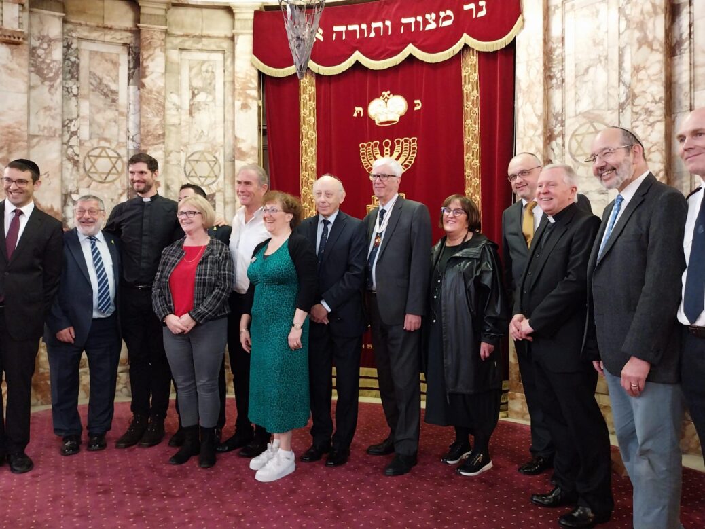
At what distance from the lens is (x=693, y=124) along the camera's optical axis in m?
2.09

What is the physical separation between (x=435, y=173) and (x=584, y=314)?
9.30 feet

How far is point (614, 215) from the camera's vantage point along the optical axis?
2.51 meters

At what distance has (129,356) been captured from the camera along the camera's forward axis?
4070 millimetres

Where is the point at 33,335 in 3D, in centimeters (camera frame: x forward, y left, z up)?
(352, 186, -42)

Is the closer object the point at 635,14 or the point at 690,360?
the point at 690,360

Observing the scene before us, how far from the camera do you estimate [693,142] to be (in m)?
2.09

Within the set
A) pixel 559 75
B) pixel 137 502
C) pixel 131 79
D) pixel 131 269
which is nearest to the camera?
pixel 137 502

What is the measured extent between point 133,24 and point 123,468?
160 inches

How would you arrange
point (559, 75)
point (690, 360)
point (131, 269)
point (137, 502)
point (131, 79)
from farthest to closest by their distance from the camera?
point (131, 79) > point (559, 75) > point (131, 269) > point (137, 502) > point (690, 360)

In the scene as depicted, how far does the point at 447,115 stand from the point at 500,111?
1.62 ft

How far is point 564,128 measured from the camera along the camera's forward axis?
4676 mm

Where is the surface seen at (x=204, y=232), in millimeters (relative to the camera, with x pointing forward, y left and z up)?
(3646, 896, 193)

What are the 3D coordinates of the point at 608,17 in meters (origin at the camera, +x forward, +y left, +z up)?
(4.41, -1.87, 1.81)

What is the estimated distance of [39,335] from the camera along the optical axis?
3555 millimetres

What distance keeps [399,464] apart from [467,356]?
28.9 inches

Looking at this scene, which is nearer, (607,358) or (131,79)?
(607,358)

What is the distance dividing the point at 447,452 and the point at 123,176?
3791 mm

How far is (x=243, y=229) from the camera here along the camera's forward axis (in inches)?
151

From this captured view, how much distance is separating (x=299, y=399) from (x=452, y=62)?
134 inches

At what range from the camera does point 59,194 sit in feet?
17.3

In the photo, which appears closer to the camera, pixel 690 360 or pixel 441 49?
pixel 690 360

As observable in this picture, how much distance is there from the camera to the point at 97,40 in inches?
217
